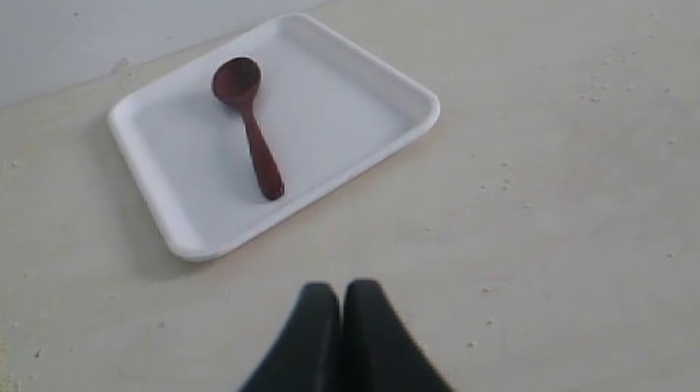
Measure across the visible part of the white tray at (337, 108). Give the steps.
Real size ≈ 19.9 cm
Edges: (142, 192), (382, 63)
Apparent size = √((382 − 142)² + (192 − 63)²) = 272 px
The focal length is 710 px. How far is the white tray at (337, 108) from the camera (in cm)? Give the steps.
Depth = focal length × real size ÷ apparent size = 710 × 19.9 ÷ 272 = 51.9 cm
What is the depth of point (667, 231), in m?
0.344
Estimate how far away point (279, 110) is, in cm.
54.5
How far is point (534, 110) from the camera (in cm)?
45.1
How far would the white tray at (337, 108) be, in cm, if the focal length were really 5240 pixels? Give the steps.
Depth = focal length × real size ÷ apparent size = 5240 × 19.9 ÷ 272 = 383.4 cm
